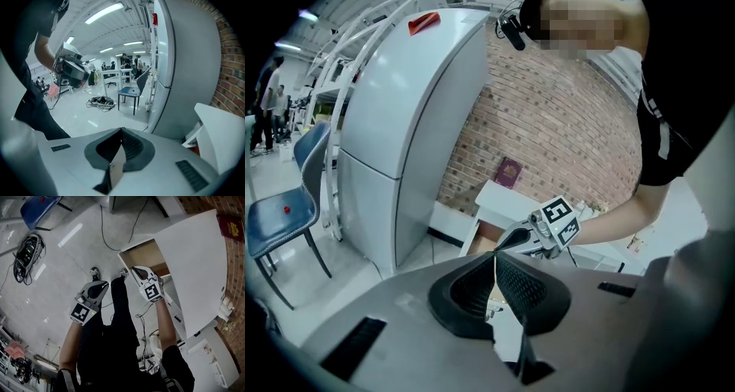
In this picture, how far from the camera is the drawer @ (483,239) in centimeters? about 53.2 cm
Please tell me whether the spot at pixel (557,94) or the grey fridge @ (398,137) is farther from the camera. the spot at pixel (557,94)
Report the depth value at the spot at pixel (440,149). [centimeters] about 61.6 cm
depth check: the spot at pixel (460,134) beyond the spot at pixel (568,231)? yes
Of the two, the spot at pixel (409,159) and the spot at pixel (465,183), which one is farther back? the spot at pixel (465,183)
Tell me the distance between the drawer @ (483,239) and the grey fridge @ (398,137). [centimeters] about 54.7 cm
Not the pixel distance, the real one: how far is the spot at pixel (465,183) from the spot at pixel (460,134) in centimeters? about 40.2 cm
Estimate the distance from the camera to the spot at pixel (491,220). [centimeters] about 43.4 cm
